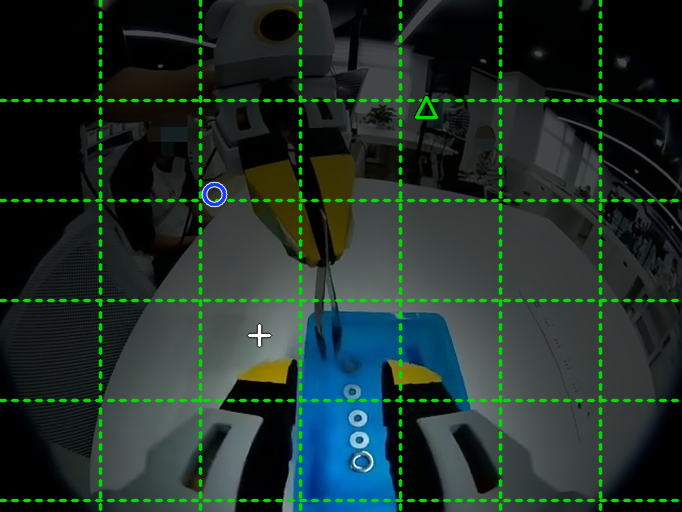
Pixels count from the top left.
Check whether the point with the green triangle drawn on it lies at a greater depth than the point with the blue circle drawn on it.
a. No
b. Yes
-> a
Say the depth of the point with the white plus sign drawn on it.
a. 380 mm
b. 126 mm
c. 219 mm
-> c
